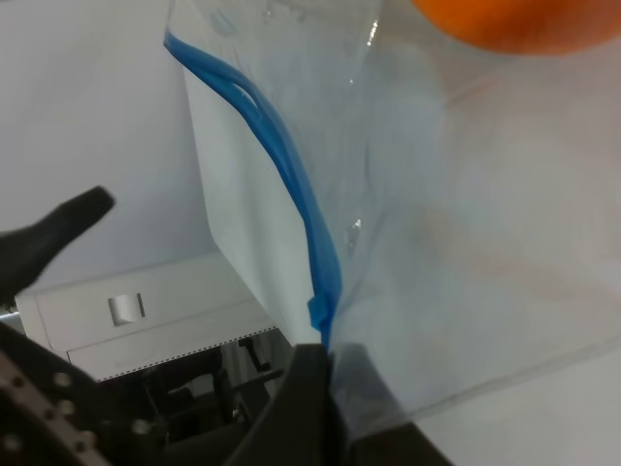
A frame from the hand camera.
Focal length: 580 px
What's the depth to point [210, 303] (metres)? 1.153 metres
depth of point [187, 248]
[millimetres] 784 millimetres
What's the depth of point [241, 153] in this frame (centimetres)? 52.9 centimetres
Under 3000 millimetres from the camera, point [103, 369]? yes
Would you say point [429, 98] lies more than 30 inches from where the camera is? no
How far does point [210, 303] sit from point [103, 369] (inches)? 9.4 inches
